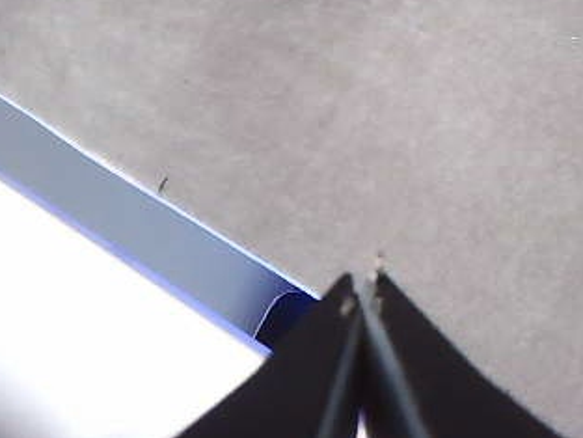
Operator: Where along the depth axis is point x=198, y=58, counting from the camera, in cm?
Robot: Roughly 48.1 cm.
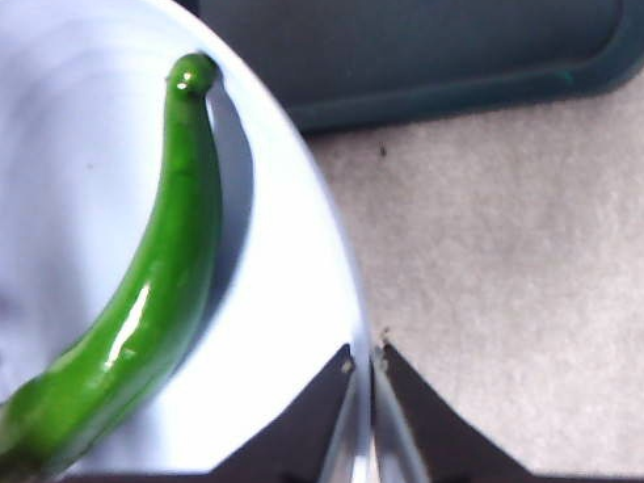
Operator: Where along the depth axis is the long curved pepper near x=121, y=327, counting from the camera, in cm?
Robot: Roughly 15.9 cm.
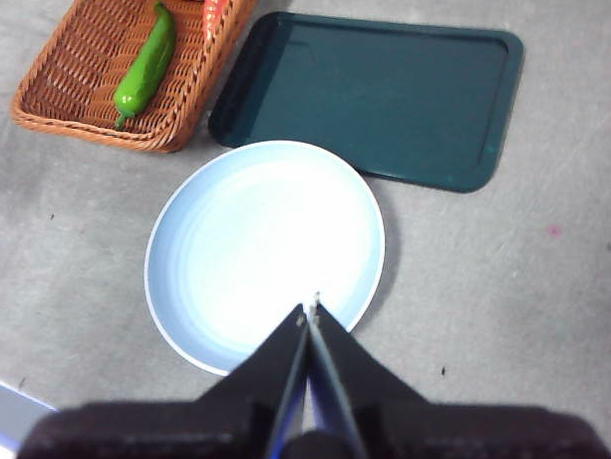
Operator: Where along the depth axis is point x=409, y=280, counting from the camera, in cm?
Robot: Roughly 34.4 cm.
